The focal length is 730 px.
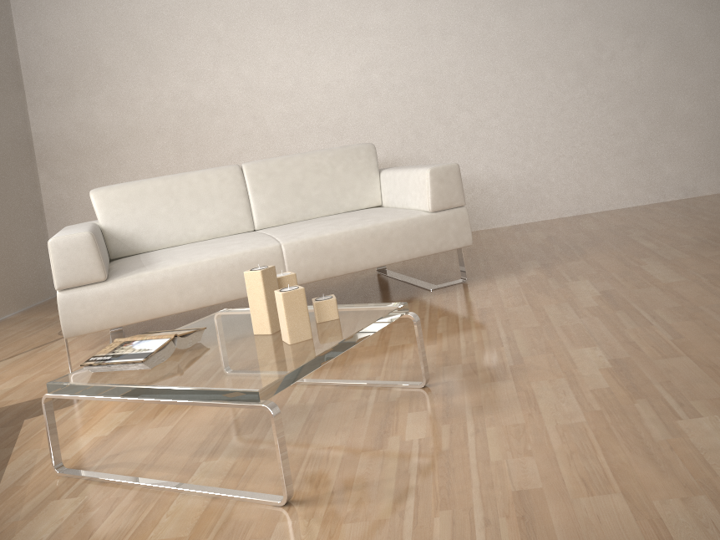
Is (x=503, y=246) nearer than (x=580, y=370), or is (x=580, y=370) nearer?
(x=580, y=370)

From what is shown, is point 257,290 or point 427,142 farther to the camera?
point 427,142

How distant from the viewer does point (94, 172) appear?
538 cm

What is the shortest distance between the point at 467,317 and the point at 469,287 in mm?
532

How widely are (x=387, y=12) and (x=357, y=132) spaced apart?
2.87ft

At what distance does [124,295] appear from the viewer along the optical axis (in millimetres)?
2946

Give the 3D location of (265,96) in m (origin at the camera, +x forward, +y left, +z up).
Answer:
(5.13, 0.68, 1.23)

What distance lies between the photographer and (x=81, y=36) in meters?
5.20

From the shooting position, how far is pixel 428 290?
3527 mm

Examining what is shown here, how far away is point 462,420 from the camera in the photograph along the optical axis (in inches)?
77.3

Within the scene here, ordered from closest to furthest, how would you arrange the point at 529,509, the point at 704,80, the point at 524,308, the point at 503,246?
the point at 529,509
the point at 524,308
the point at 503,246
the point at 704,80

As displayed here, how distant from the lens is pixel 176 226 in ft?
11.7

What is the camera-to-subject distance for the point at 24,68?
530 cm

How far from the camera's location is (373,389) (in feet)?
7.59

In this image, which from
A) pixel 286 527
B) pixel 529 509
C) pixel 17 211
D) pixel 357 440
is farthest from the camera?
pixel 17 211

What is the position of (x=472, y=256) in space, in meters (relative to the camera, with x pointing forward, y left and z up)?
(4.21, -0.64, 0.08)

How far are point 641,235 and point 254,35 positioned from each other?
9.64 ft

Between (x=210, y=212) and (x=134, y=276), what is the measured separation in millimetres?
739

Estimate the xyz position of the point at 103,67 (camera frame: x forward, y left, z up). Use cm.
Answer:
(523, 188, 147)

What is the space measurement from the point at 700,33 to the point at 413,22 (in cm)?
196

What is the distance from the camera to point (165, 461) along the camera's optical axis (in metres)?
2.05

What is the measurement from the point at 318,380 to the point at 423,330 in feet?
1.84

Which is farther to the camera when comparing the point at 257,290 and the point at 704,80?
the point at 704,80
